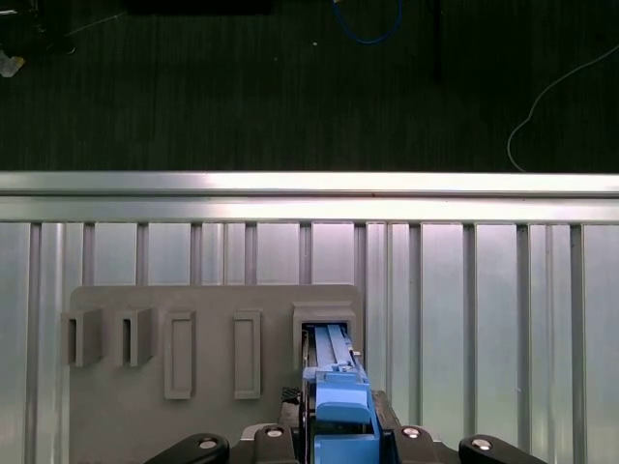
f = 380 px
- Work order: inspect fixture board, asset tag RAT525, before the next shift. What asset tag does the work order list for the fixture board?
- RAT525
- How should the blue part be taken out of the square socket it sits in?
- Pull it straight out gently
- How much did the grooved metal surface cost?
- The photo can't show what the metal surface cost.
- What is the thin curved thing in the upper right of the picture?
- A thin, light-coloured cable or string
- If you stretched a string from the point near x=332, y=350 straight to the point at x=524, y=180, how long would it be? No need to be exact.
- around 8 in
